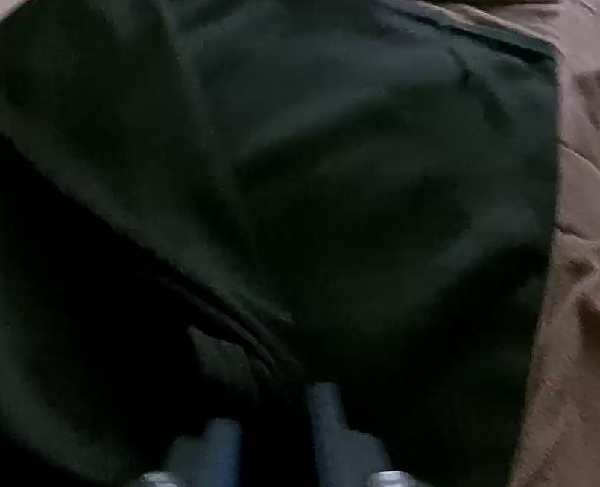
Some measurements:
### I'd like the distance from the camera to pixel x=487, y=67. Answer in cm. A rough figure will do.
roughly 21cm

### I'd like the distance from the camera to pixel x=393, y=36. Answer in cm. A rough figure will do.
roughly 21cm

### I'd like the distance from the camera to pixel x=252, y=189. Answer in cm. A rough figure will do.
roughly 18cm

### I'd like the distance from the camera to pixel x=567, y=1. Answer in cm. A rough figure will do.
roughly 28cm

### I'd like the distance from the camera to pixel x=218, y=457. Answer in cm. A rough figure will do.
roughly 9cm

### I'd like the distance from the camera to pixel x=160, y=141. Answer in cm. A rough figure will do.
roughly 17cm

